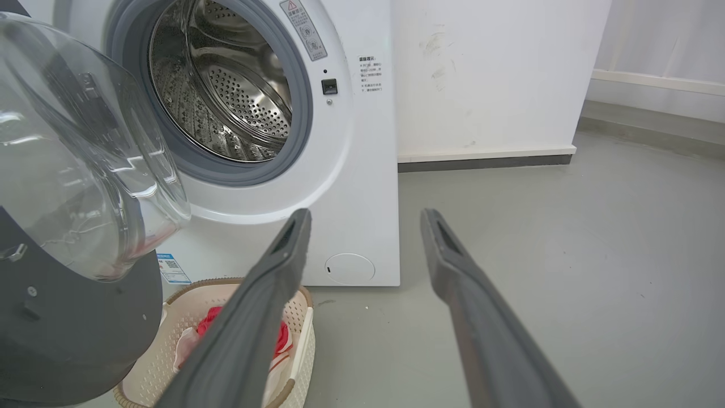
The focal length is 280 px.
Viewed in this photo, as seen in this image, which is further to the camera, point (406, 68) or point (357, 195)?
point (406, 68)

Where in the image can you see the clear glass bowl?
(85,158)

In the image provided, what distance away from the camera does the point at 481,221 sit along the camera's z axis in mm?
867

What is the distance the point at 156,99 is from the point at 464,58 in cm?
86.7

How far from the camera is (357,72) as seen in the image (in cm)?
39.5

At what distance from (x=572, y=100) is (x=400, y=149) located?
0.623 metres

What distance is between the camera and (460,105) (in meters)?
0.989

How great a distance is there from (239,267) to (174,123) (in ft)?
1.137

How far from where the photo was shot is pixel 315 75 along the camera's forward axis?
16.62 inches

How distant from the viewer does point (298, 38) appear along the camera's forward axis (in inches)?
15.58

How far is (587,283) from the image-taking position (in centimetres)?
64.9

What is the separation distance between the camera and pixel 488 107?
98.4 centimetres

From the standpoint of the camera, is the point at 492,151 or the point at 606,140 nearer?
the point at 492,151

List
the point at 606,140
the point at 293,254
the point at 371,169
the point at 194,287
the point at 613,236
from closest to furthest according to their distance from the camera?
the point at 293,254, the point at 371,169, the point at 194,287, the point at 613,236, the point at 606,140

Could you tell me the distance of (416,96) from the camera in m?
0.985

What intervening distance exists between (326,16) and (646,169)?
128.2 cm

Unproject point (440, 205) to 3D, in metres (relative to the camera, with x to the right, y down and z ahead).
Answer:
(0.277, 0.015, 0.954)

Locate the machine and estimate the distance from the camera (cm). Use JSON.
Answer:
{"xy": [362, 187], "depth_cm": 50.6}

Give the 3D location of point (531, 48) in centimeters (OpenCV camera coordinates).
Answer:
(54.8, -48.8, 87.6)
